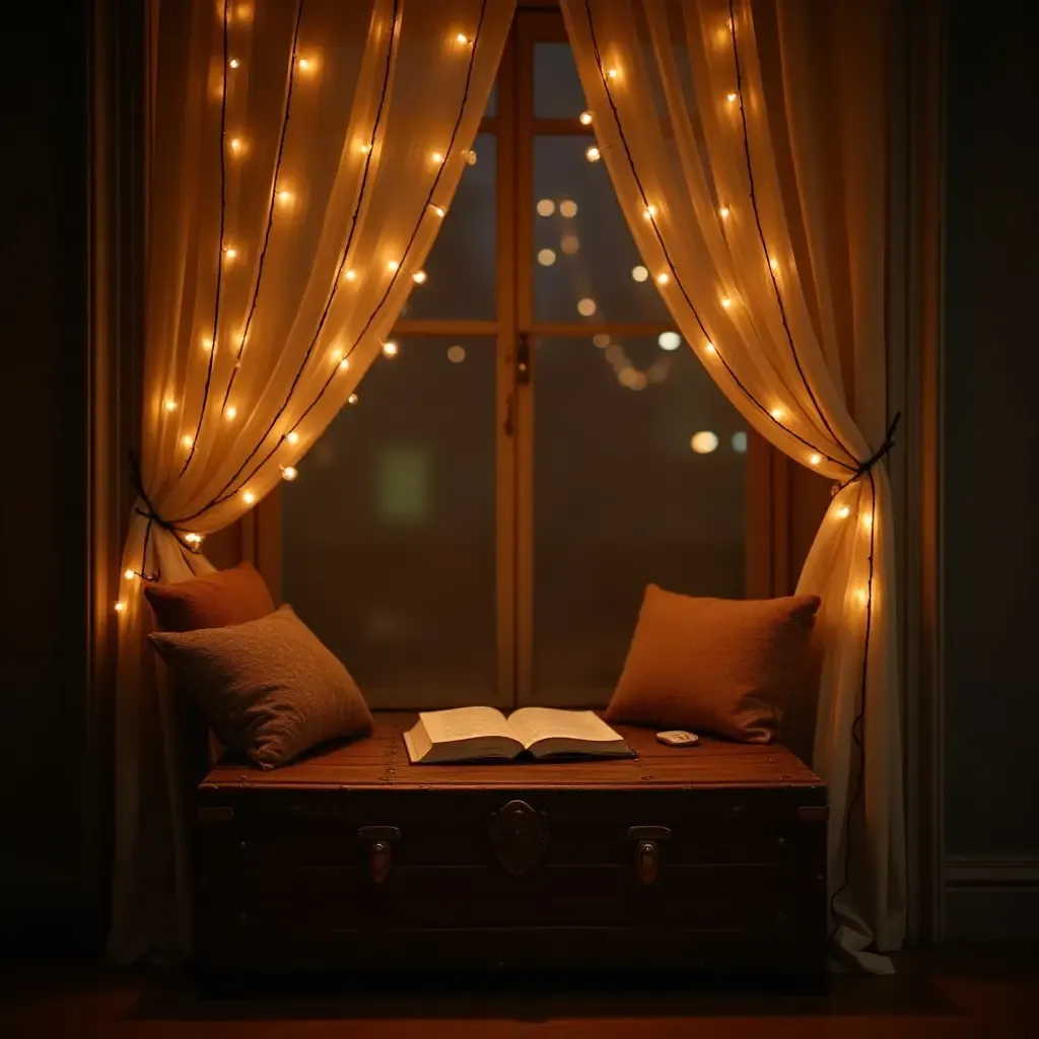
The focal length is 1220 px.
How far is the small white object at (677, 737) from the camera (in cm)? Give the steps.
Edges: (655, 736), (699, 739)
Actual size: about 9.8 cm
Size in the image = sqrt((699 - 655)^2 + (739 - 736)^2) = 44 px
Distance from the camera = focal length * actual size / size in the image = 1220 * 9.8 / 44 = 271.7 cm
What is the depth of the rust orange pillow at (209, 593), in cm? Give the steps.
Edges: (153, 613), (267, 588)
Actual size: about 25.3 cm
Size in the image = sqrt((267 - 153)^2 + (613 - 588)^2) = 117 px
Distance from the camera = focal length * actual size / size in the image = 1220 * 25.3 / 117 = 263.8 cm
